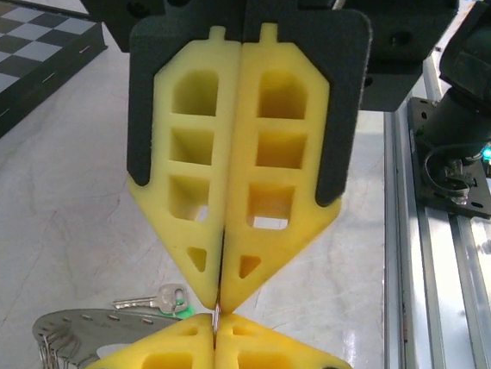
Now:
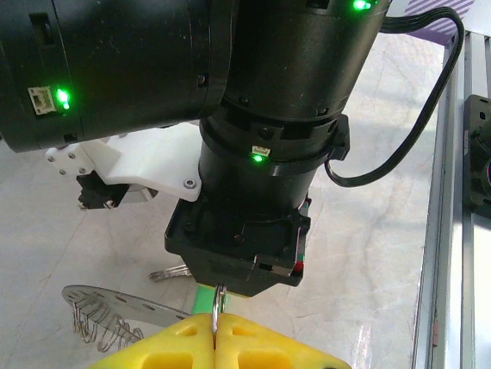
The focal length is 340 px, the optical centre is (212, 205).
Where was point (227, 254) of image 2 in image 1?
moved
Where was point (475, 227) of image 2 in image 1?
[430, 220]
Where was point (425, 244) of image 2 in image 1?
[386, 241]
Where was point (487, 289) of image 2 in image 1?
[447, 278]
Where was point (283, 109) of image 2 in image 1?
moved
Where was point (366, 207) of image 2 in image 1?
hidden
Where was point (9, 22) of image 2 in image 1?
moved
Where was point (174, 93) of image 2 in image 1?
moved
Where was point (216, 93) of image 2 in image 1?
moved
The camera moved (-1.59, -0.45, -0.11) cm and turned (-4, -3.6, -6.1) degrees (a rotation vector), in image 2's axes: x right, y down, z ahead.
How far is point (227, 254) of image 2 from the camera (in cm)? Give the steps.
Same point in image 1: it moved, so can't triangulate
Depth by eye ≈ 14.8 cm
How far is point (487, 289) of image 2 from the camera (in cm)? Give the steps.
Same point in image 1: (447, 278)
Lens distortion: small
Without the rotation = (447, 278) rotated by (4, 3.6, 6.1) degrees = (468, 283)
Shift in x = 468 − 487 = -19 px
Pixels from centre = 468 − 212 = 256 px
Depth = (focal length × move right − pixels from centre × move ahead) ÷ shift = (340 × (-1.59) − 256 × (-0.11)) ÷ (-19) = (-540.6 − (-28.16)) ÷ (-19) = -512.44 ÷ (-19) = 27.0 cm
